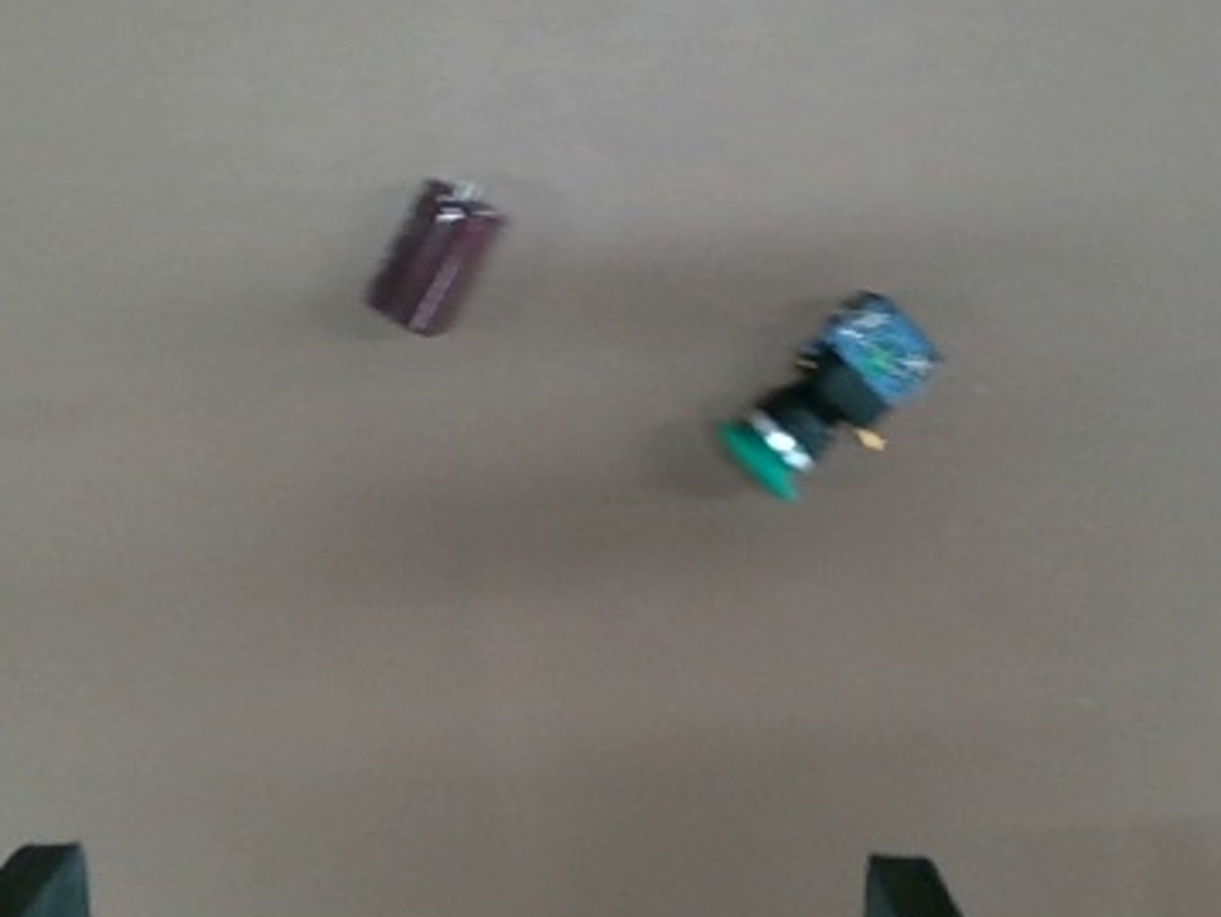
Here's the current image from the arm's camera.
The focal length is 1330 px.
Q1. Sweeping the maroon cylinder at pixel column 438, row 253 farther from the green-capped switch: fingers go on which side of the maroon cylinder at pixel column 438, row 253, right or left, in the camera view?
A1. Right

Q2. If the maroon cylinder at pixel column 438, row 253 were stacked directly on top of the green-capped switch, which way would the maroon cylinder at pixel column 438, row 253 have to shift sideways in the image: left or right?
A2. Right

